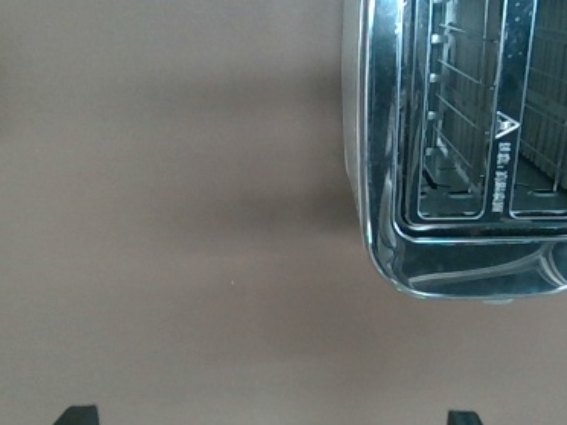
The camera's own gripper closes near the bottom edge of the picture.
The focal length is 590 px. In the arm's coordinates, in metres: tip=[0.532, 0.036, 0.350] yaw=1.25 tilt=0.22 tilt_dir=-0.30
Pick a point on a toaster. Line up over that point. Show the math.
Toaster: at (512, 70)
Where the gripper would land: (297, 141)
Offset right in the picture ≈ 0.115 m
Offset up in the picture ≈ 0.077 m
Picture right, in the arm's axes = (cos(yaw), sin(yaw)) = (cos(1.25), sin(1.25)) = (0.315, 0.949)
Picture up, in the arm's axes = (-sin(yaw), cos(yaw)) = (-0.949, 0.315)
Move = offset right × picture right + offset up × picture up = 0.115 × (0.315, 0.949) + 0.077 × (-0.949, 0.315) = (-0.037, 0.133) m
Goal = tip + move = (0.532, 0.036) + (-0.037, 0.133) = (0.495, 0.169) m
Length of the move = √((-0.037)² + 0.133²) = 0.138 m
Lined up to begin with (within 0.02 m)? 0.138 ≥ 0.02, so no
